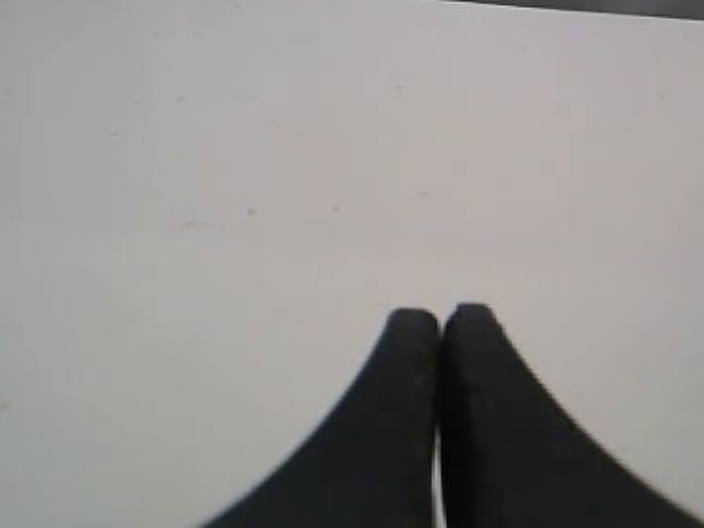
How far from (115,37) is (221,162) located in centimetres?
19.0

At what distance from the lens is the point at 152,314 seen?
16.35 inches

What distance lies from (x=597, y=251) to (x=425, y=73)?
210 mm

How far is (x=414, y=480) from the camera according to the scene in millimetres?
77

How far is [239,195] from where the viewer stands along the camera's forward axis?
48.6 cm

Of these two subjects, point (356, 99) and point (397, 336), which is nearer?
point (397, 336)

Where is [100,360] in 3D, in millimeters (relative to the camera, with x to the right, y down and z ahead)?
(-102, 38, 394)

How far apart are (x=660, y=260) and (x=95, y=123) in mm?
332

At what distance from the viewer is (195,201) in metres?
0.482

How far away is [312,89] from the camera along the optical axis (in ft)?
1.898

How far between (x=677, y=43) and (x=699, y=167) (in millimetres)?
170

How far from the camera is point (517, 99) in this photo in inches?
22.20

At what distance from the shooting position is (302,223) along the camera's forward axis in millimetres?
465

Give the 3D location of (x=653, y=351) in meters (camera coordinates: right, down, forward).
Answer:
(0.127, 0.037, 0.384)

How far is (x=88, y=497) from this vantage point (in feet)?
1.120

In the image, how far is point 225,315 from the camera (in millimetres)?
412

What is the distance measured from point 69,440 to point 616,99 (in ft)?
1.233

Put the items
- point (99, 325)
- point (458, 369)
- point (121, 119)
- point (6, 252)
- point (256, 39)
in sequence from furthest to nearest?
1. point (256, 39)
2. point (121, 119)
3. point (6, 252)
4. point (99, 325)
5. point (458, 369)

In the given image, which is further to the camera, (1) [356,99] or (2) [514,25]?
(2) [514,25]

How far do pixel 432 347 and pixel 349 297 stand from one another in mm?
314

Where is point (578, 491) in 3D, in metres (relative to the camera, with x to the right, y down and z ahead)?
(0.018, 0.018, 0.075)

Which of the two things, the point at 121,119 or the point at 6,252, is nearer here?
the point at 6,252

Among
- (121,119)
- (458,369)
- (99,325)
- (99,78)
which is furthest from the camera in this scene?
(99,78)
